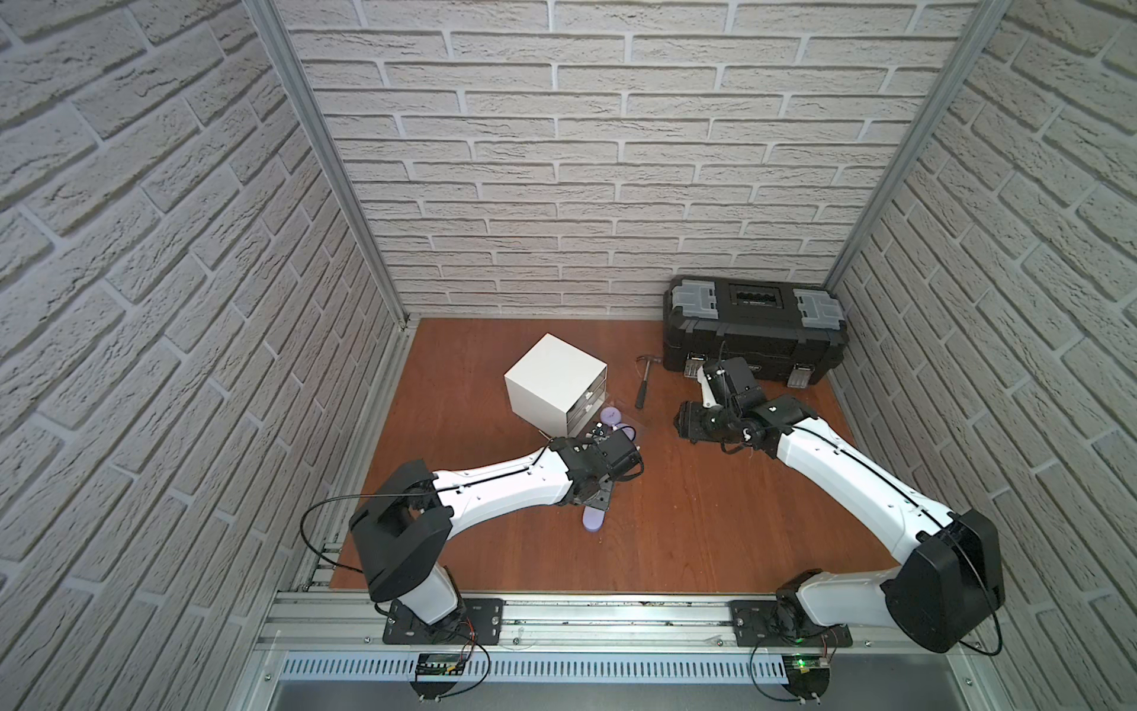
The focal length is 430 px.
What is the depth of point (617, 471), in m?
0.663
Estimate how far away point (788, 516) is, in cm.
87.7
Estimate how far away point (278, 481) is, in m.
0.770
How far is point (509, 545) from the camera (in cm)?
84.3
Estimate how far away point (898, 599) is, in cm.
45.3
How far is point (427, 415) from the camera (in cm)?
102.6
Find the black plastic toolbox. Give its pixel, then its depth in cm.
(716, 325), 98.0 cm
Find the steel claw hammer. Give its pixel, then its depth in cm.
(648, 359), 112.0 cm
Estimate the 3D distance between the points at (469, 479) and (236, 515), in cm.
47.2
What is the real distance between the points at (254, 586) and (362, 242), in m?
0.733
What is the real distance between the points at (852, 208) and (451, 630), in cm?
118.5
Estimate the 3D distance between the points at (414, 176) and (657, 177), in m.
0.533
